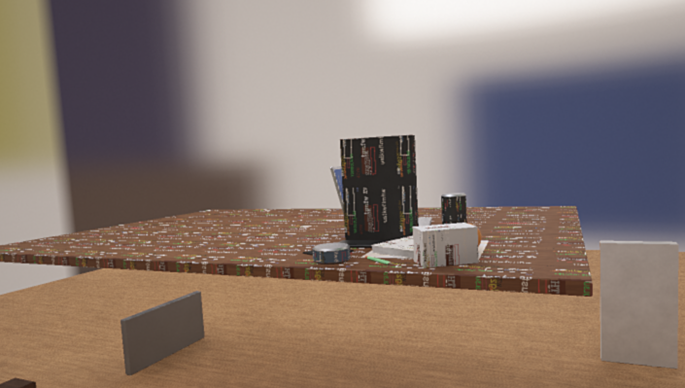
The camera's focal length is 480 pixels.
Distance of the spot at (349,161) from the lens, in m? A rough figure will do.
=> That's 1.3 m.
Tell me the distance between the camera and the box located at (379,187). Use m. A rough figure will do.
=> Approximately 1.3 m.
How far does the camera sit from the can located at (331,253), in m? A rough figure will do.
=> It's roughly 1.0 m from the lens.
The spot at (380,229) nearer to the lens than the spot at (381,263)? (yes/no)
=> no
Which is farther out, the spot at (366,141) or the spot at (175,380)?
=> The farther one is the spot at (175,380).
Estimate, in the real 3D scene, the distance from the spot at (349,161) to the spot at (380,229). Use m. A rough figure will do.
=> That's roughly 0.2 m.
